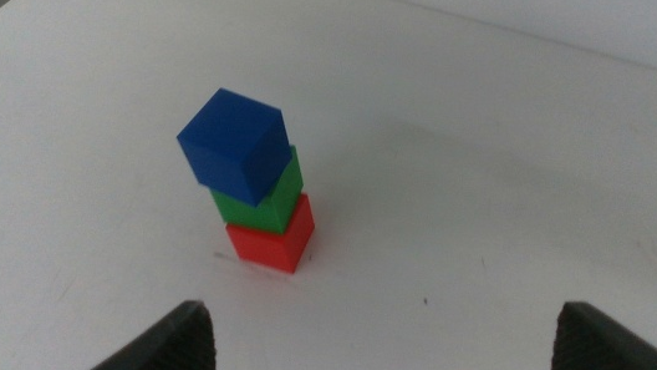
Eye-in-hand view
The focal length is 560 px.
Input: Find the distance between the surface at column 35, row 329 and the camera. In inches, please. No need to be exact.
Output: About 18 in
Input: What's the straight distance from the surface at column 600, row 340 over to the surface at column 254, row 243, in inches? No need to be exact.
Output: About 14 in
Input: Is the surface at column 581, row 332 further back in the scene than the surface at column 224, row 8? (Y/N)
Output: N
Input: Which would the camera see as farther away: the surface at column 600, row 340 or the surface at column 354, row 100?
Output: The surface at column 354, row 100
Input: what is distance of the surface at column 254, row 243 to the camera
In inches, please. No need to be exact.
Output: About 18 in
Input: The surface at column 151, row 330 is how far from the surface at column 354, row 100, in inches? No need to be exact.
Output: About 20 in
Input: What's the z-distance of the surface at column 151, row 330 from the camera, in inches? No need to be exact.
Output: About 4 in
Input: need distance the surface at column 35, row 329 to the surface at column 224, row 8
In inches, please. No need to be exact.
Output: About 17 in
